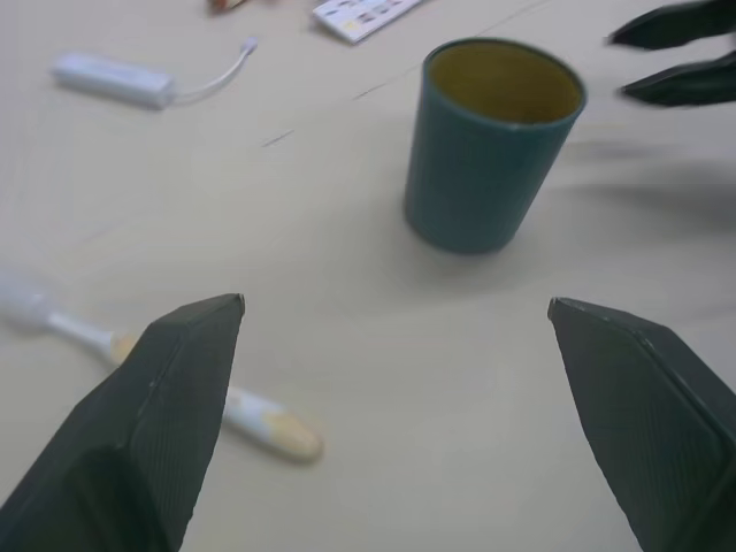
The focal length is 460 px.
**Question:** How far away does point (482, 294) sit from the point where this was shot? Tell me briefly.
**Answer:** It's 25.5 centimeters away.

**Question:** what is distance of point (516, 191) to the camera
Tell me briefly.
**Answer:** I'd estimate 23.5 centimeters.

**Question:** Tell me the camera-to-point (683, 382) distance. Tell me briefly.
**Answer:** Looks like 6.3 centimeters.

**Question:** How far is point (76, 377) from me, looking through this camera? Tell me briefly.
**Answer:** Around 21.5 centimeters.

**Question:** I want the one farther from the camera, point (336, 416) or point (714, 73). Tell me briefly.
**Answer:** Point (714, 73) lies farther out.

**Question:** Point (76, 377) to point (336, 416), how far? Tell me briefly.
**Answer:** Best guess: 12.7 centimeters.

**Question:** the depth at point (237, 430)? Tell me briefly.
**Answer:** I'd estimate 20.1 centimeters.

